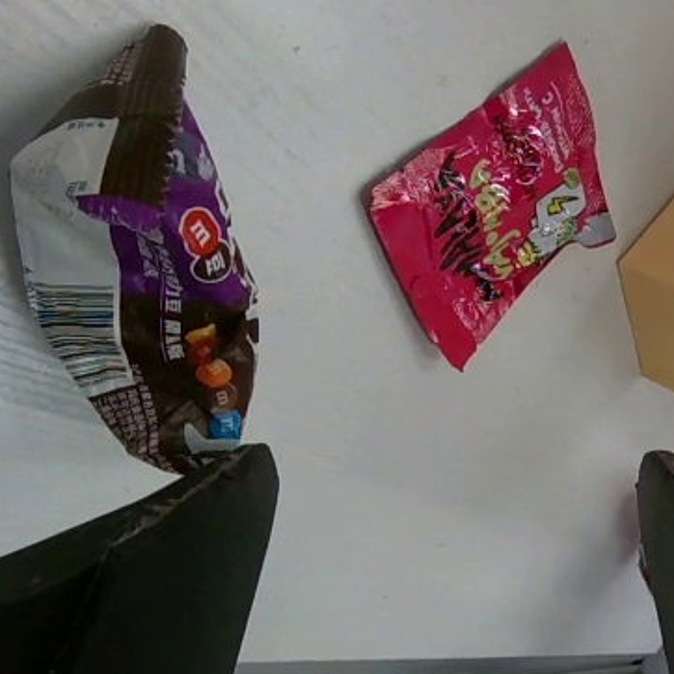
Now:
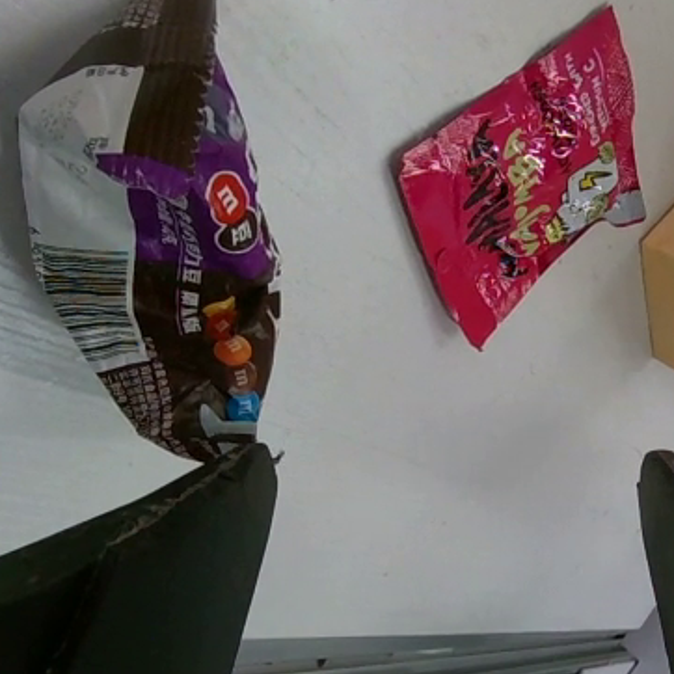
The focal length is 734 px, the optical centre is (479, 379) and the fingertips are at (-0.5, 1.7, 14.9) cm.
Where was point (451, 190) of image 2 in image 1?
[421, 220]
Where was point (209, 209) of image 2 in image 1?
[183, 242]
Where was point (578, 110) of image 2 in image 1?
[540, 140]
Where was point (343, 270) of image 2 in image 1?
[322, 299]
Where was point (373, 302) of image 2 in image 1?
[352, 328]
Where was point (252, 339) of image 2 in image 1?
[232, 362]
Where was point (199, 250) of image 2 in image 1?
[178, 282]
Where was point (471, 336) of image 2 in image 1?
[452, 357]
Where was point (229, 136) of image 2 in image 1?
[199, 176]
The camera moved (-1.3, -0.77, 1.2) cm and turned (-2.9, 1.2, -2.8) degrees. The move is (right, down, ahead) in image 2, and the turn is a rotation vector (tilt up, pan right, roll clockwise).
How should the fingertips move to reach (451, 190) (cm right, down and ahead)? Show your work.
In image 1: (421, 220)
Lens distortion: small
Without the rotation = (421, 220) rotated by (2.9, -1.2, 2.8) degrees = (414, 177)
Parallax in x = 414 − 451 = -37 px
Pixels from centre = 414 − 479 = -65 px
Depth = (focal length × move right − pixels from centre × move ahead) ÷ parallax = (734 × (-1.3) − (-65) × 1.2) ÷ (-37) = (-954.2 − (-78)) ÷ (-37) = -876.2 ÷ (-37) = 23.7 cm
Right of the camera = (x − centre x) × depth ÷ focal length = (451 − 479) × 23.7 ÷ 734 = -0.9 cm
Down from the camera = (y − centre y) × depth ÷ focal length = (190 − 379) × 23.7 ÷ 734 = -6.1 cm
Offset = (right, down, depth) − fingertips = (-0.9, -6.1, 23.7) − (-0.5, 1.7, 14.9) = (-0.4, -7.8, 8.8) cm
Between the fingers? no
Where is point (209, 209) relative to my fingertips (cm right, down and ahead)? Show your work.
In image 1: (183, 242)
Lens distortion: small
Without the rotation = (183, 242) rotated by (2.9, -1.2, 2.8) degrees = (170, 187)
Parallax in x = 170 − 209 = -39 px
Pixels from centre = 170 − 479 = -309 px
Depth = (focal length × move right − pixels from centre × move ahead) ÷ parallax = (734 × (-1.3) − (-309) × 1.2) ÷ (-39) = (-954.2 − (-370.8)) ÷ (-39) = -583.4 ÷ (-39) = 15.0 cm
Right of the camera = (x − centre x) × depth ÷ focal length = (209 − 479) × 15.0 ÷ 734 = -5.5 cm
Down from the camera = (y − centre y) × depth ÷ focal length = (209 − 379) × 15.0 ÷ 734 = -3.5 cm
Offset = (right, down, depth) − fingertips = (-5.5, -3.5, 15.0) − (-0.5, 1.7, 14.9) = (-5.0, -5.2, 0.1) cm
Between the fingers? no
